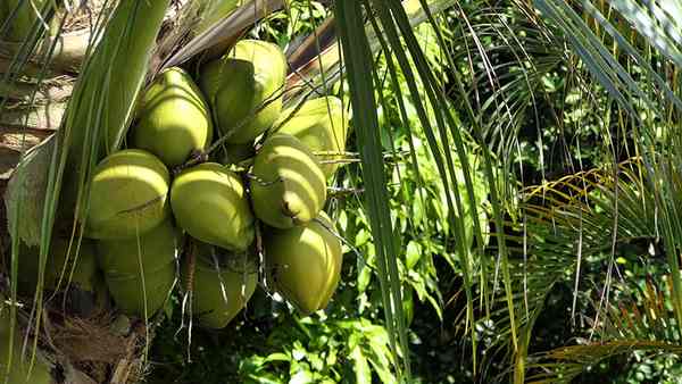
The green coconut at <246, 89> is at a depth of 3.79 m.
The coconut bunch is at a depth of 3.51 m.
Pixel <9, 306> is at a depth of 3.53 m.
